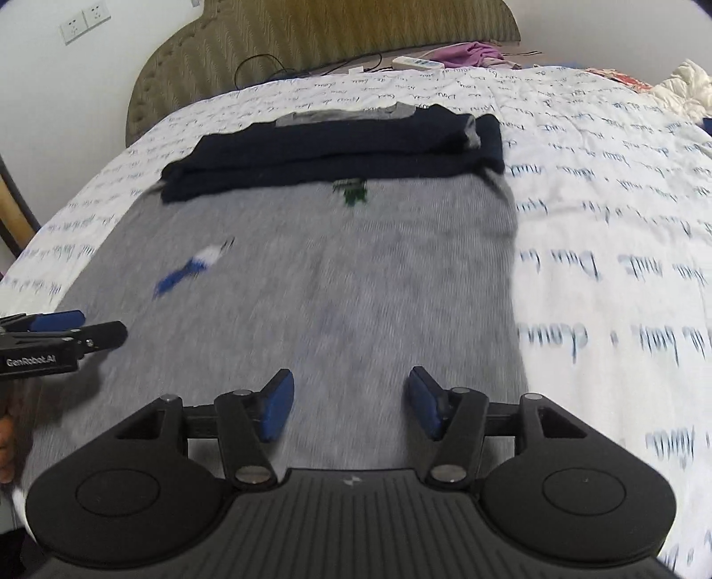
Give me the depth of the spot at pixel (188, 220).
30.1cm
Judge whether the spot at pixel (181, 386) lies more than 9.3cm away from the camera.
Yes
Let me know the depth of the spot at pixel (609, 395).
12.7cm
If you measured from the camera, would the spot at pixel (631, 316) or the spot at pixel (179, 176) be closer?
The spot at pixel (631, 316)
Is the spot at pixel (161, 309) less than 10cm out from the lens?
No
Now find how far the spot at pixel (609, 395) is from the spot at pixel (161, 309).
29.1cm
